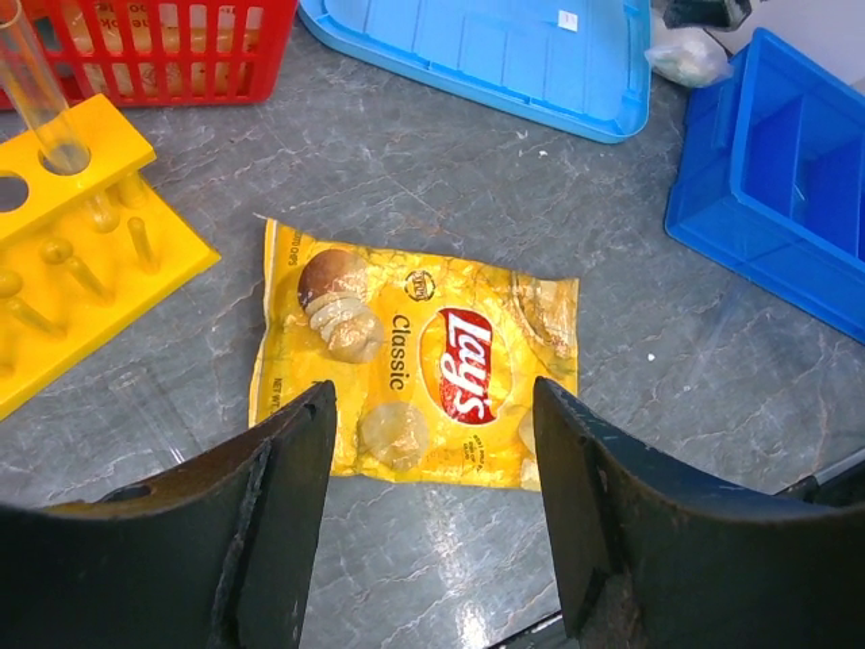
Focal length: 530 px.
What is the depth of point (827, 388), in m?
0.525
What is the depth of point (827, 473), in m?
0.499
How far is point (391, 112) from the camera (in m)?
0.430
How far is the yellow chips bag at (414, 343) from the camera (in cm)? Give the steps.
Real size ≈ 16.2 cm
Edges: (388, 479), (431, 256)
Size in pixels = √((431 − 388)² + (479 − 256)²) = 227 px
Distance = focal length × real size ÷ size in pixels = 530 × 16.2 ÷ 227 = 37.8 cm
